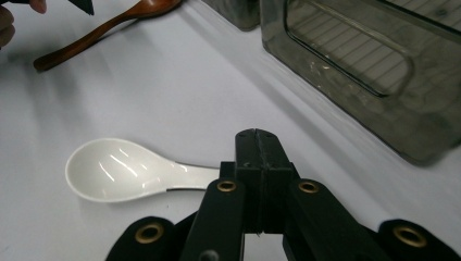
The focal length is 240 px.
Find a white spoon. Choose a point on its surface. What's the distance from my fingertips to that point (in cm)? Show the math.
Where the fingertips would meet: pixel (249, 144), depth ≈ 11.2 cm
White spoon: pixel (117, 172), depth ≈ 15.5 cm
Ahead = object depth - fingertip depth = 15.5 - 11.2 = 4.3 cm
Right of the fingertips ≈ -8.3 cm
Down from the fingertips ≈ 2.1 cm
Straight-line distance = sqrt(ahead^2 + right^2 + down^2) = sqrt(4.3^2 + (-8.3)^2 + 2.1^2) = 9.6 cm
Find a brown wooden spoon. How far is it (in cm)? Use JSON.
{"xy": [148, 11], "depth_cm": 25.3}
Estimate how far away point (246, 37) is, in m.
0.218
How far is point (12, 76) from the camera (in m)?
0.252
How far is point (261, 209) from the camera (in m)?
0.074
